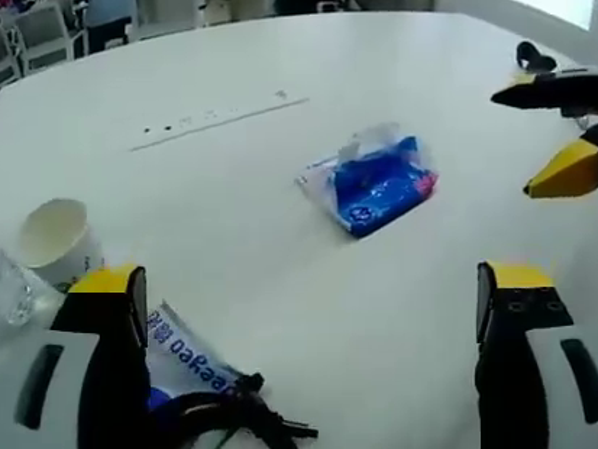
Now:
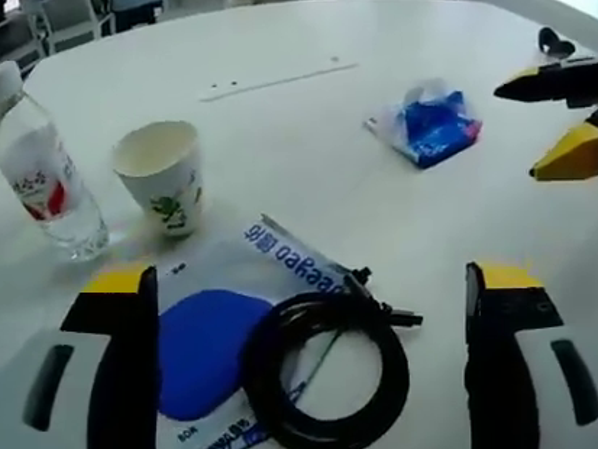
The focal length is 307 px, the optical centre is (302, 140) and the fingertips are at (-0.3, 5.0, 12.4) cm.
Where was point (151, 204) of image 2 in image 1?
[54, 287]
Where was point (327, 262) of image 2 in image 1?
[220, 363]
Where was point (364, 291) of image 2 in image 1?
[256, 398]
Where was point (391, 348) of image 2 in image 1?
out of view
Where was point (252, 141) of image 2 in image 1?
[173, 202]
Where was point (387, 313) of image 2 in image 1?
[279, 422]
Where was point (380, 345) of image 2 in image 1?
out of view
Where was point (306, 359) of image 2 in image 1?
out of view
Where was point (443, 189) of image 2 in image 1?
[380, 258]
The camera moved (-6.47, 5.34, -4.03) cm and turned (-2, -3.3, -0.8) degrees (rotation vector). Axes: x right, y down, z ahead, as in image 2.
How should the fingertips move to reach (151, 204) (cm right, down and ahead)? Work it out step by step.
Same point in image 1: (54, 287)
Lens distortion: too large to triangulate
Estimated depth ≈ 20.9 cm
Right of the camera ≈ -11.5 cm
Down from the camera ≈ 4.9 cm
From the fingertips = (right, down, depth) - fingertips = (-11.5, 4.9, 20.9) - (-0.3, 5.0, 12.4) = (-11.2, -0.1, 8.5) cm
Between the fingers? no
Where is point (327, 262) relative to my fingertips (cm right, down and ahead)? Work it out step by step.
Same point in image 1: (220, 363)
Lens distortion: too large to triangulate
Estimated depth ≈ 20.6 cm
Right of the camera ≈ 1.8 cm
Down from the camera ≈ 8.7 cm
From the fingertips = (right, down, depth) - fingertips = (1.8, 8.7, 20.6) - (-0.3, 5.0, 12.4) = (2.1, 3.7, 8.2) cm
Between the fingers? no
